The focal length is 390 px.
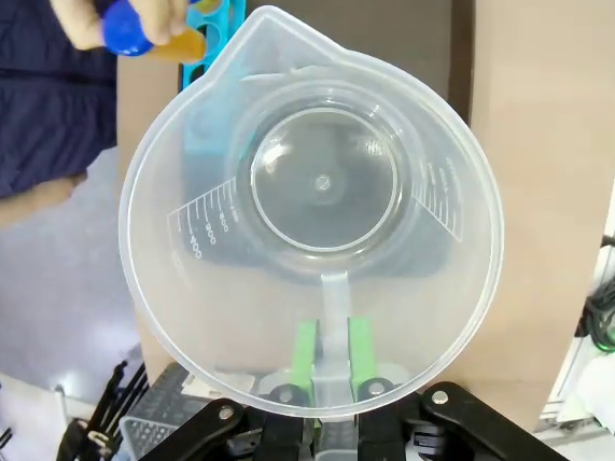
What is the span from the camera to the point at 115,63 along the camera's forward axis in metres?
0.464

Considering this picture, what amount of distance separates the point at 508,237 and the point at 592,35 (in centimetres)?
27.1

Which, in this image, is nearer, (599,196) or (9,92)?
(9,92)

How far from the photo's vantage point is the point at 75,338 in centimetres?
163.4

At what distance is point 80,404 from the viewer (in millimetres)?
1786

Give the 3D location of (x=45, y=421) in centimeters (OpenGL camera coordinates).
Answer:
(-168.0, -122.2, -189.5)

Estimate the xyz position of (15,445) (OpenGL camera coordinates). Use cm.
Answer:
(-225.5, -165.1, -207.0)

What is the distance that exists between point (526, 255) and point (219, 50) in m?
0.399

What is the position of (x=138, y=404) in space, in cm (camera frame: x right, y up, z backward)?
(-19.9, -20.4, -39.9)

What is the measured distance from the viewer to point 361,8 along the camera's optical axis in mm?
345

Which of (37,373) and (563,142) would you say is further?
(37,373)

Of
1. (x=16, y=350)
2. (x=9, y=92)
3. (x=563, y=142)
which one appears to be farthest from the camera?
(x=16, y=350)

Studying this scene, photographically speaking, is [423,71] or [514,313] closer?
[423,71]

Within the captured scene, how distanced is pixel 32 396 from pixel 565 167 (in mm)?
2709

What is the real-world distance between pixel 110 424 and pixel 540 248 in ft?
4.197

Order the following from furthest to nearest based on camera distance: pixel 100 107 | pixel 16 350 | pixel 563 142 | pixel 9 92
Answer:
1. pixel 16 350
2. pixel 100 107
3. pixel 563 142
4. pixel 9 92

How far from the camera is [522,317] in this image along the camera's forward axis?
17.29 inches

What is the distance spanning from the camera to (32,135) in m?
0.384

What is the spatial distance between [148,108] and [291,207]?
0.302 metres

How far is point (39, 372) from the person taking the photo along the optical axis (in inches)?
69.06

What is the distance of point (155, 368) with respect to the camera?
0.503m

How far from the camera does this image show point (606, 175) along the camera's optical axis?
1.234 ft

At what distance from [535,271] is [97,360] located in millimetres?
1900
